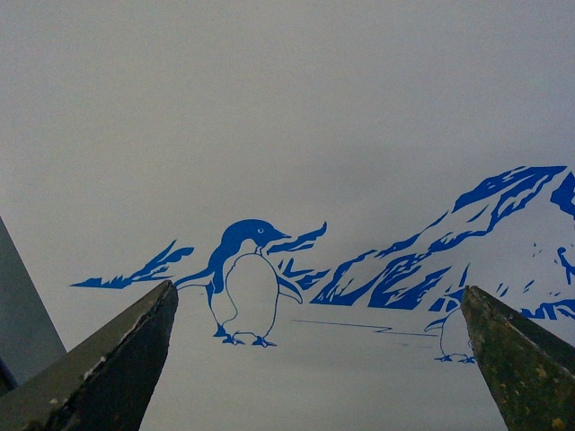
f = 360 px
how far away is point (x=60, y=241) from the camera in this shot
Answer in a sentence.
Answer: The depth of point (x=60, y=241) is 27.2 centimeters.
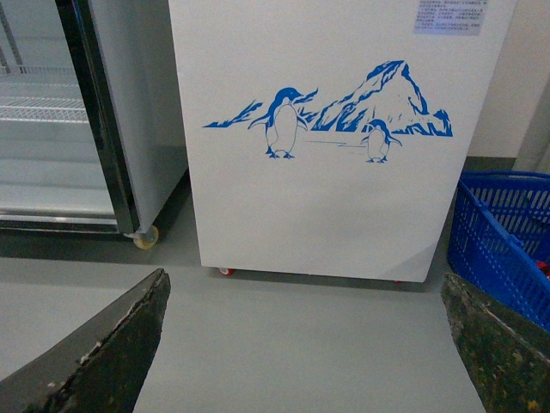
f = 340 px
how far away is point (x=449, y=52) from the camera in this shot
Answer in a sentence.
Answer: The depth of point (x=449, y=52) is 51.1 centimeters.
